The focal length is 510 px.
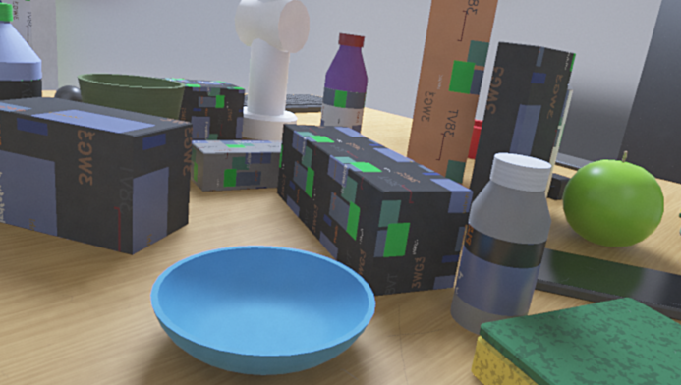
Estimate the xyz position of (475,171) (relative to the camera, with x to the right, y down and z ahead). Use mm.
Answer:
(121, -19, 454)

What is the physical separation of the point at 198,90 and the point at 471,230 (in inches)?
16.32

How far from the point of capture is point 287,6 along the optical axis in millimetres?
649

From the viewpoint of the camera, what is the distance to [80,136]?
31.7cm

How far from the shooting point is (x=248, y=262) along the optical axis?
0.30 meters

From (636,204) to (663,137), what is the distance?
242.7 cm

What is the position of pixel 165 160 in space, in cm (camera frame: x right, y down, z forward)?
(-11.7, -2.1, 34.3)

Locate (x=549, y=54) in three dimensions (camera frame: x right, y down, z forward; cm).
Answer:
(17.4, -11.5, 41.8)

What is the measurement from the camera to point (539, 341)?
23.4 cm

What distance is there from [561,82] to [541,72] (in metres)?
0.05

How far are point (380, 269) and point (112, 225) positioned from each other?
0.564 ft

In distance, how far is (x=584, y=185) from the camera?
0.44 metres

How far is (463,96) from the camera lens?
47.0 cm

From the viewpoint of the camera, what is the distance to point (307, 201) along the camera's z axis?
1.345 feet

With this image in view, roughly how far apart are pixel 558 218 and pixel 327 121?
10.79 inches

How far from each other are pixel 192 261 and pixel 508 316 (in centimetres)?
17.5

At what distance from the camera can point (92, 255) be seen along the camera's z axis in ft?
1.06

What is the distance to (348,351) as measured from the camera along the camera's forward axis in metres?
0.26
